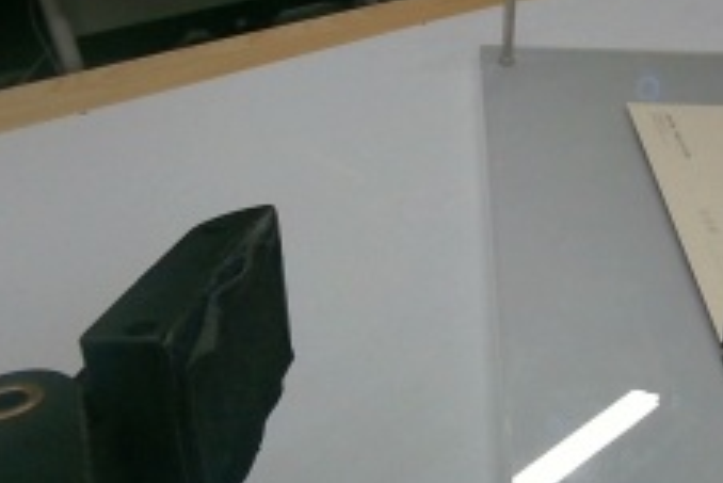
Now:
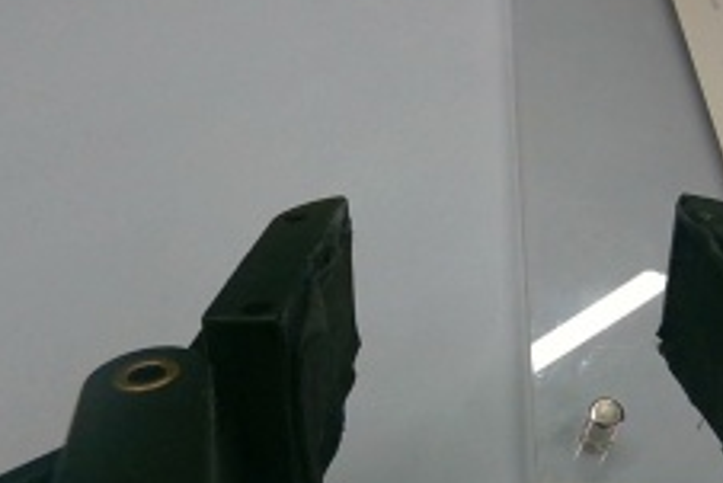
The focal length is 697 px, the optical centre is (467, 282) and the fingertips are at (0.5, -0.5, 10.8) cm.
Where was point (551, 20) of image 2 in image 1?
[527, 177]
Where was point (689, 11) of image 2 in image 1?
[662, 161]
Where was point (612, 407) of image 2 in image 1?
out of view
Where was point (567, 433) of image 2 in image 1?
out of view
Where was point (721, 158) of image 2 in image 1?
[703, 304]
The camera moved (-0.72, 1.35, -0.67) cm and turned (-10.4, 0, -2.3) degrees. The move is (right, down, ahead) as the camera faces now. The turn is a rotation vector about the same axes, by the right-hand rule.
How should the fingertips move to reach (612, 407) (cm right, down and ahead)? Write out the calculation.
Same point in image 1: out of view, so can't triangulate
Estimated depth ≈ 15.7 cm
Right of the camera = (x - centre x) · depth / focal length = (612 - 467) · 15.7 / 697 = 3.3 cm
Down from the camera = (y - centre y) · depth / focal length = (407 - 282) · 15.7 / 697 = 2.8 cm
Offset = (right, down, depth) - fingertips = (3.3, 2.8, 15.7) - (0.5, -0.5, 10.8) = (2.8, 3.3, 4.9) cm
Between the fingers? no
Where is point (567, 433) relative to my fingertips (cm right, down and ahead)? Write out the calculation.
Same point in image 1: out of view, so can't triangulate
Estimated depth ≈ 16.4 cm
Right of the camera = (x - centre x) · depth / focal length = (567 - 467) · 16.4 / 697 = 2.4 cm
Down from the camera = (y - centre y) · depth / focal length = (433 - 282) · 16.4 / 697 = 3.6 cm
Offset = (right, down, depth) - fingertips = (2.4, 3.6, 16.4) - (0.5, -0.5, 10.8) = (1.9, 4.1, 5.6) cm
Between the fingers? no
